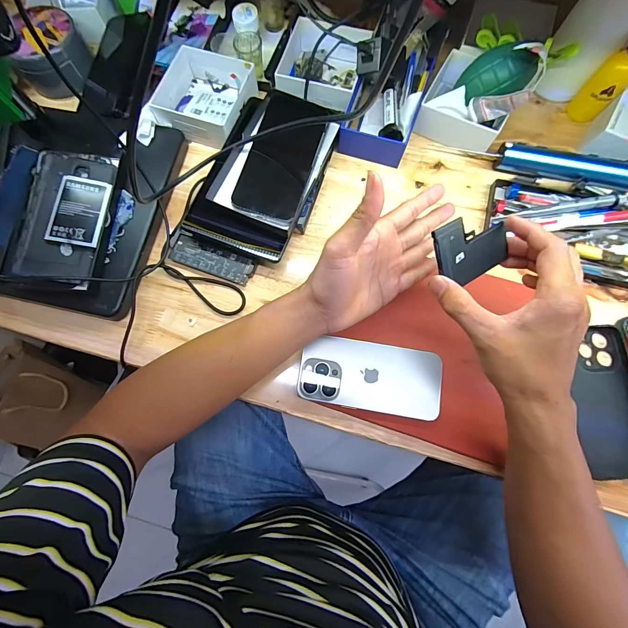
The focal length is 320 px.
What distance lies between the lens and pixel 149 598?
8.03 inches

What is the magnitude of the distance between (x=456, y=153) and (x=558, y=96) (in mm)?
156

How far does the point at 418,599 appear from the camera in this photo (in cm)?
42.9

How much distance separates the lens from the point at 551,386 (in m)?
0.24

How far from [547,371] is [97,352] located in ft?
1.42

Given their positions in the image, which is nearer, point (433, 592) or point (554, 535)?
point (554, 535)

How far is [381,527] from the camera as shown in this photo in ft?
1.54

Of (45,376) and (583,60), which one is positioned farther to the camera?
(45,376)

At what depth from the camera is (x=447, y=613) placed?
16.68 inches

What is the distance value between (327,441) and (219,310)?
794 mm

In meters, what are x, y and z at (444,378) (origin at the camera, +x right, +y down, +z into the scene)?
(0.132, 0.065, 0.337)

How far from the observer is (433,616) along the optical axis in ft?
1.40

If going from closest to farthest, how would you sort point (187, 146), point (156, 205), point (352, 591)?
point (352, 591), point (156, 205), point (187, 146)

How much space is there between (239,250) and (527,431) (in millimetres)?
321

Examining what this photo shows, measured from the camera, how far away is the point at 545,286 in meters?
0.24

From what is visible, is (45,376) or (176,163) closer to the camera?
(176,163)

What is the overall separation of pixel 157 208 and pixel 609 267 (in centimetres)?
52.6

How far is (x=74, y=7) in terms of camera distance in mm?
467

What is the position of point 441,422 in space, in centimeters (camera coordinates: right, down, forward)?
(12.6, 10.8, 33.0)

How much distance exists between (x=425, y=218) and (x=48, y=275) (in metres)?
0.39

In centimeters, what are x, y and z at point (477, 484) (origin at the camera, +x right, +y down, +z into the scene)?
(22.6, 23.8, 46.5)

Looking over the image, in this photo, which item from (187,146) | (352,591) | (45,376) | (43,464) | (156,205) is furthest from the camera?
(45,376)

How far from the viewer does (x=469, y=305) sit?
0.832 feet
